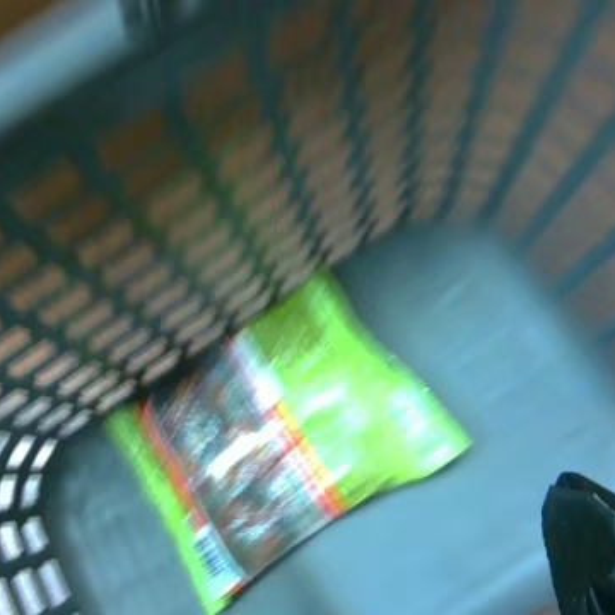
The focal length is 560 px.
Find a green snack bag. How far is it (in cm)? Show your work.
Location: (301, 426)
Opposite edges: (164, 518), (395, 360)
Apparent size = √((395 − 164)² + (518 − 360)²) = 280 px
Physical size ≈ 18.3 cm
Distance = focal length × physical size / apparent size = 560 × 18.3 / 280 = 36.6 cm
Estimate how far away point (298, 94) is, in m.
0.22
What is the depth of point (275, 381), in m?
0.36
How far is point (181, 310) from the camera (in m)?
0.32
